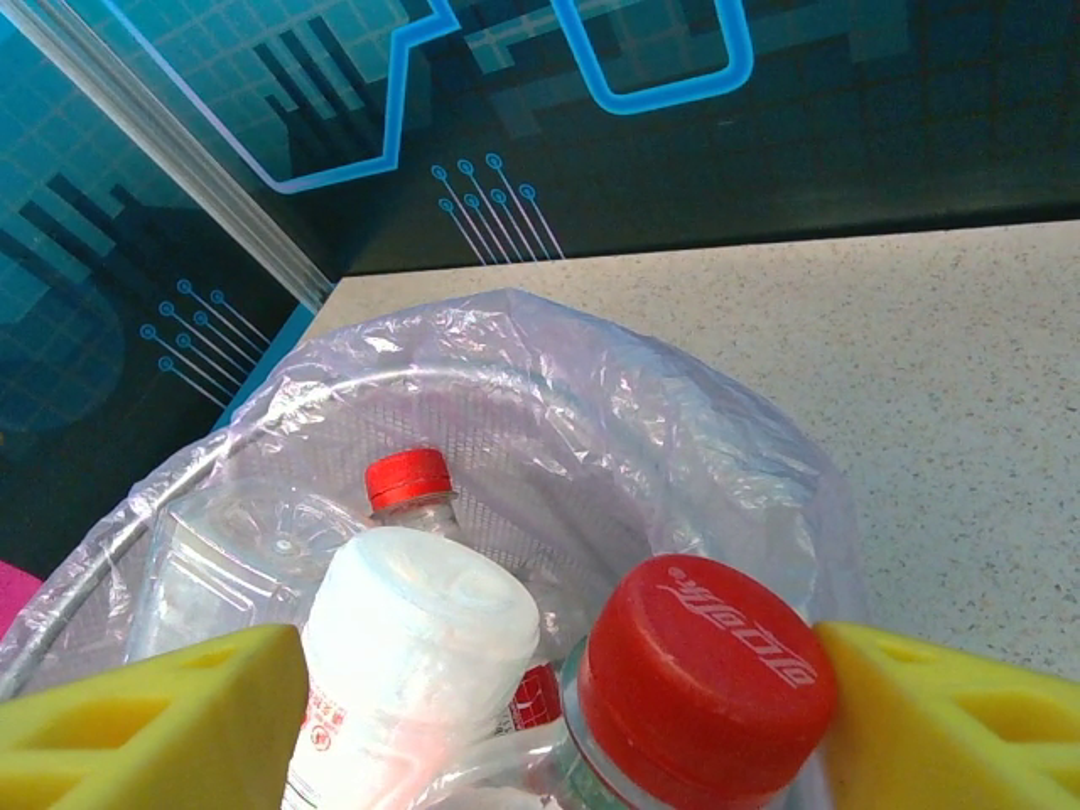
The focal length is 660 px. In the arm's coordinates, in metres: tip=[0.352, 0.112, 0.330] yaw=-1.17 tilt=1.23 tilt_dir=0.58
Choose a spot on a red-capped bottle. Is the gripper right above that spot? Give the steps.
Red-capped bottle: at (709, 674)
Spot straight below the gripper: (558, 661)
Error right in the picture ≈ 0.023 m
Error up in the picture ≈ -0.008 m
Picture right, in the arm's axes = (cos(yaw), sin(yaw)) = (cos(-1.17), sin(-1.17)) = (0.390, -0.921)
Picture up, in the arm's axes = (-sin(yaw), cos(yaw)) = (0.921, 0.390)
Move = error right * picture right + error up * picture up = 0.023 * (0.390, -0.921) + (-0.008) * (0.921, 0.390) = (0.002, -0.024) m
New position = tip + move = (0.352, 0.112) + (0.002, -0.024) = (0.354, 0.088) m
Length of the move = sqrt(0.002^2 + (-0.024)^2) = 0.024 m
Lined up (within 0.02 m)? 0.024 >= 0.02, so no
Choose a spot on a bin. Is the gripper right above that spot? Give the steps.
Bin: at (559, 380)
Spot straight below the gripper: (558, 661)
Error right in the picture ≈ -0.010 m
Error up in the picture ≈ 0.082 m
Picture right, in the arm's axes = (cos(yaw), sin(yaw)) = (cos(-1.17), sin(-1.17)) = (0.390, -0.921)
Picture up, in the arm's axes = (-sin(yaw), cos(yaw)) = (0.921, 0.390)
Move = error right * picture right + error up * picture up = -0.010 * (0.390, -0.921) + 0.082 * (0.921, 0.390) = (0.072, 0.041) m
New position = tip + move = (0.352, 0.112) + (0.072, 0.041) = (0.424, 0.153) m
Length of the move = sqrt(0.072^2 + 0.041^2) = 0.083 m
Lined up (within 0.02 m)? 0.083 >= 0.02, so no
